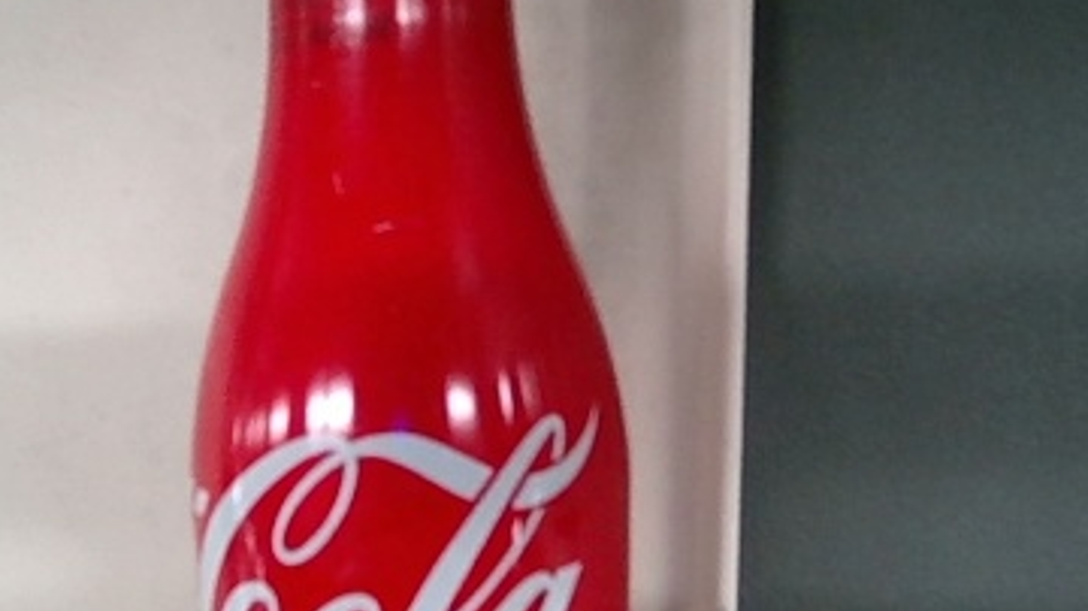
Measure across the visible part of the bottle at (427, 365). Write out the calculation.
True size ≈ 4.1 cm
Edges: (204, 365), (608, 365)
Size in pixels = 608 - 204 = 404 px
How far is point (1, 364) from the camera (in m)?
0.195
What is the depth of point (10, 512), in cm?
19.6
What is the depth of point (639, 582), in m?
0.191
